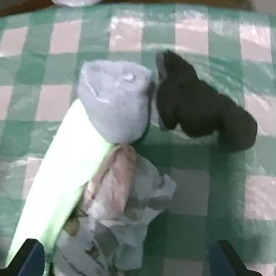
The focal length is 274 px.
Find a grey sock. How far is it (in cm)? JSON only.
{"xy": [118, 100], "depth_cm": 17.8}
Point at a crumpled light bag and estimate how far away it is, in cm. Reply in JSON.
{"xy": [125, 207], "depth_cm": 18.1}
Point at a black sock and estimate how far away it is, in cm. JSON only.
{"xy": [201, 109], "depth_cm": 18.2}
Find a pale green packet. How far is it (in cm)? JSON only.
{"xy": [68, 180], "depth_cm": 19.8}
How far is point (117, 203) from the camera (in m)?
0.18
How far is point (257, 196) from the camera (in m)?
0.20
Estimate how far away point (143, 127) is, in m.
0.20
